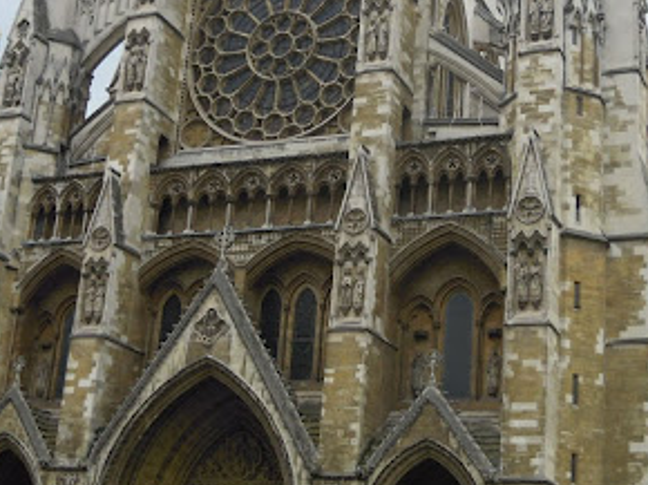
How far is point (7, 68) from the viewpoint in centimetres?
3409

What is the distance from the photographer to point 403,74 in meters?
29.7

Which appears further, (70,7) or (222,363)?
(70,7)

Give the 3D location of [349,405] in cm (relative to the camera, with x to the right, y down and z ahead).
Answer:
(57, 361, 2598)

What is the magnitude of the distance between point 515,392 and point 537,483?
1.97 meters

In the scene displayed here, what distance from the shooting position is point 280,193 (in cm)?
3010

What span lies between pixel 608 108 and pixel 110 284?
513 inches

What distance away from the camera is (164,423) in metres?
28.6

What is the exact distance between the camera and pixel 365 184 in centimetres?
2757

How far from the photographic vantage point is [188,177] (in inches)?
1231

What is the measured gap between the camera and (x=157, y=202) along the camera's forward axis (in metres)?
31.6

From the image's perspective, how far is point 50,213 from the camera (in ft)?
108

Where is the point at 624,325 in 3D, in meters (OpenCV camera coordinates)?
(6.71, 1.85, 26.24)

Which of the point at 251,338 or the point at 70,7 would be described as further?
the point at 70,7

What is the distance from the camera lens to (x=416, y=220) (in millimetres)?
27956

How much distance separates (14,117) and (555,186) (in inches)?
617

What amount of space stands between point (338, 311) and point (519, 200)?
4817 millimetres

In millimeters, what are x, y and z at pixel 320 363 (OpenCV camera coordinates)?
(-83, 2984, 29064)

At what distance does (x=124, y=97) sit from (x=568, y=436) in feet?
49.4

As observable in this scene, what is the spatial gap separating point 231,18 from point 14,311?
10190mm
